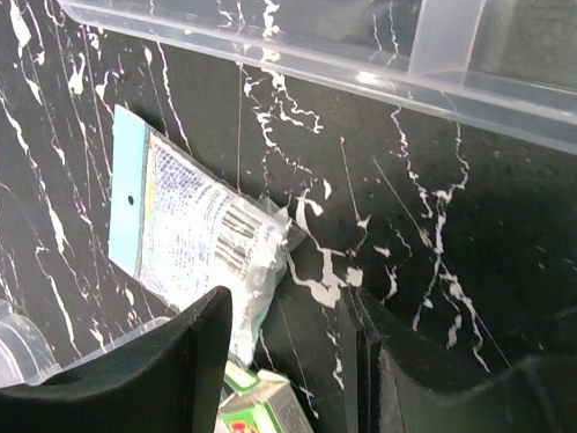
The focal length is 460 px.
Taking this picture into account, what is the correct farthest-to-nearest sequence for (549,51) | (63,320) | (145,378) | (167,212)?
(63,320), (167,212), (549,51), (145,378)

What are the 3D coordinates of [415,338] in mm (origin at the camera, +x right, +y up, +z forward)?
(27, -25, 93)

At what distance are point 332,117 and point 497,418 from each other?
10.9cm

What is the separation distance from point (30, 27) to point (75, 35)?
38mm

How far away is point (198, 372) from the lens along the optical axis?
10.0 cm

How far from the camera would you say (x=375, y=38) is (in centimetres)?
12.3

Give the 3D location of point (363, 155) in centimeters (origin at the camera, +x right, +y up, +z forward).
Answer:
(2.2, 1.8, 13.5)

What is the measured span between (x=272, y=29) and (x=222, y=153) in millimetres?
48

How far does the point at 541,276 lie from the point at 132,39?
0.17 metres

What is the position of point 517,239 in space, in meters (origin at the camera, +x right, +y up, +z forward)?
(0.059, -0.006, 0.114)

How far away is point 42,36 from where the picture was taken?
0.22 m

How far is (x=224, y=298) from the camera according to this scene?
5.40 inches

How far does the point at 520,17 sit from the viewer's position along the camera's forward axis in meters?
0.10

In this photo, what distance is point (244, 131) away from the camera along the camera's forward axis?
16.1cm

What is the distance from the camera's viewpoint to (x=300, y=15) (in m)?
0.14

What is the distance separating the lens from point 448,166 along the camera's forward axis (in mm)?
120

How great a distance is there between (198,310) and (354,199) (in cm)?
5.8

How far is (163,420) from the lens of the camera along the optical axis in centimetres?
7.6

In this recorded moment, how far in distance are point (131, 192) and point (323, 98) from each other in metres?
0.11

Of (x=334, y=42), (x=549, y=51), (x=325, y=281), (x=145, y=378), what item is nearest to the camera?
(x=145, y=378)

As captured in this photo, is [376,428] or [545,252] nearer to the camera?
[376,428]

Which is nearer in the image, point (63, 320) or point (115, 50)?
point (115, 50)

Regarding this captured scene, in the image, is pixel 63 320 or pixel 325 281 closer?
pixel 325 281
